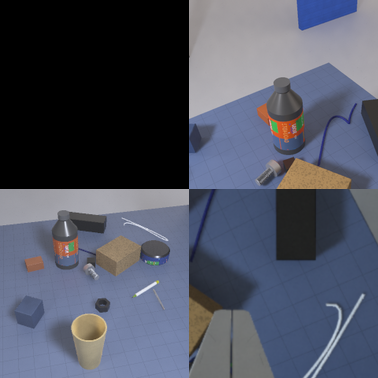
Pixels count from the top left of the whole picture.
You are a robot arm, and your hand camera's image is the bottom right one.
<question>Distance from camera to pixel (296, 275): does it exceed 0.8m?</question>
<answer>No</answer>
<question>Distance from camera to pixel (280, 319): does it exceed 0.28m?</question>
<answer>Yes</answer>
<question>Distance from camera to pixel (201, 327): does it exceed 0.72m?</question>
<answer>No</answer>
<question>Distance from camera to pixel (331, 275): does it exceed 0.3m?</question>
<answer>Yes</answer>
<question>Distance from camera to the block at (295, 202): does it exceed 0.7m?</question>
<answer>No</answer>
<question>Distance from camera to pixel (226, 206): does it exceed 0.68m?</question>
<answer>No</answer>
